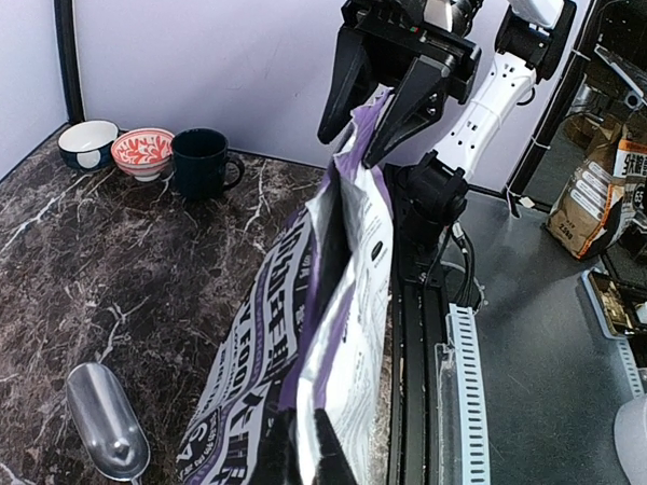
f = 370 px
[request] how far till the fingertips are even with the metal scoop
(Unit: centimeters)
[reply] 11.7 cm.
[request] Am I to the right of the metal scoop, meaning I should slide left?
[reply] Yes.
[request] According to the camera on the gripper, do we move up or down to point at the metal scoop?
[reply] Down.
